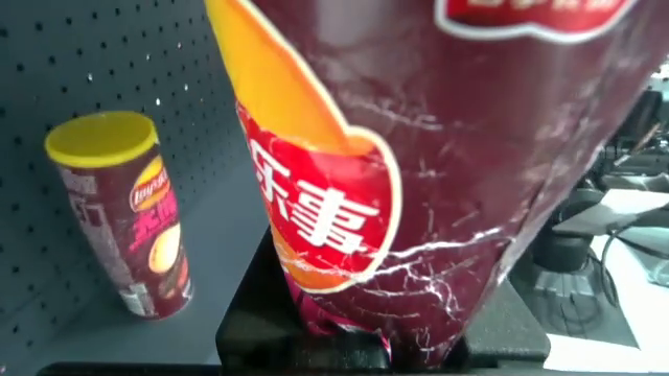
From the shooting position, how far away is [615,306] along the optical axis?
16.64 inches

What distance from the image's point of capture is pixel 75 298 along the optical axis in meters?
0.31

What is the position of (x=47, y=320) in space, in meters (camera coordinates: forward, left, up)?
(0.291, 0.246, -0.110)

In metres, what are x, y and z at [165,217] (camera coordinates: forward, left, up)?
(0.272, 0.134, -0.020)

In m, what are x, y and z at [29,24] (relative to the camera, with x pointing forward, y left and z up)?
(0.235, 0.211, 0.117)

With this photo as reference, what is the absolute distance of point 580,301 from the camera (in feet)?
1.41

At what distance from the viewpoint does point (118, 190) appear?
229mm

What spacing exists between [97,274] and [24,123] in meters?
0.16

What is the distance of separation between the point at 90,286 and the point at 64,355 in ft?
0.20

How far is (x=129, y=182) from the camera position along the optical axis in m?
0.23

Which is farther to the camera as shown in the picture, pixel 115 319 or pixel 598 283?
pixel 598 283

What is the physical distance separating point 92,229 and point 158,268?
64 mm

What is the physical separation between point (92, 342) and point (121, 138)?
0.20 meters

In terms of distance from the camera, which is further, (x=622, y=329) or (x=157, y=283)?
(x=622, y=329)

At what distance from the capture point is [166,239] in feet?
0.92

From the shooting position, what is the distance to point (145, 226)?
258mm

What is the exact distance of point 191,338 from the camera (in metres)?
0.32

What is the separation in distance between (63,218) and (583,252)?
57.2 centimetres

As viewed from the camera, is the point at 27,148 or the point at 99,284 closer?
the point at 27,148

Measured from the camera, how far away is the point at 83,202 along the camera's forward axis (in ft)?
0.74

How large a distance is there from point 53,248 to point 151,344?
0.386ft
